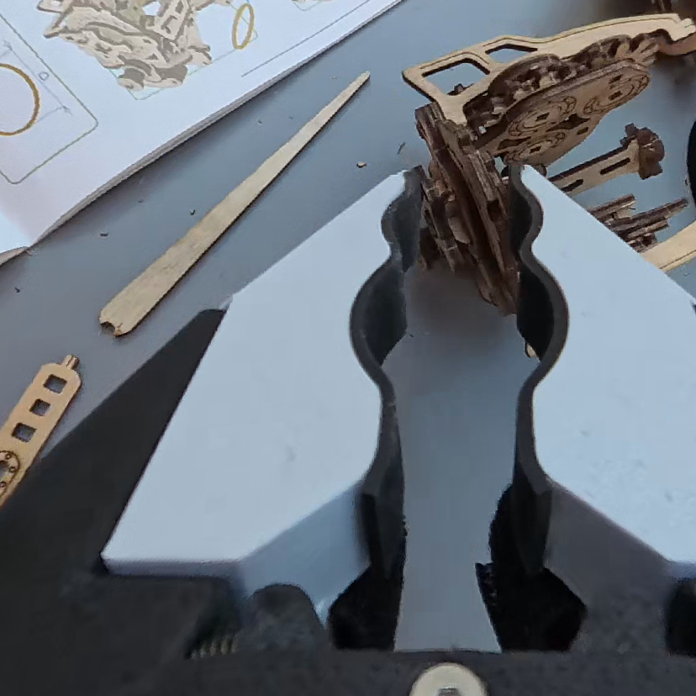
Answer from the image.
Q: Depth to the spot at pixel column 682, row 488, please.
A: The depth is 0.068 m.
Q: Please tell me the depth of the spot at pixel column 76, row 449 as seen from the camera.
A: The camera is 0.085 m from the spot at pixel column 76, row 449.
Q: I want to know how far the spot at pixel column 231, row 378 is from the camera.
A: Maybe 0.090 m.
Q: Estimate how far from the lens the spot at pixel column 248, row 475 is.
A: Roughly 0.079 m from the viewpoint.
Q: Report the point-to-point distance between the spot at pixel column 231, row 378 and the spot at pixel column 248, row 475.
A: I get 0.015 m.
